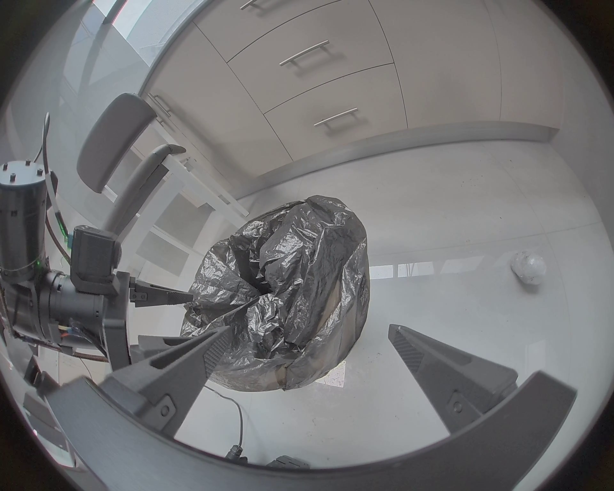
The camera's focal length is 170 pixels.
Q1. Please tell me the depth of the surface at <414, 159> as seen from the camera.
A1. 0.502 m

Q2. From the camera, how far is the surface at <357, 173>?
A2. 0.598 m

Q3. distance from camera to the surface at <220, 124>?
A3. 0.515 m

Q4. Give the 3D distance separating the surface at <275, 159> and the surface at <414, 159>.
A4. 0.556 m

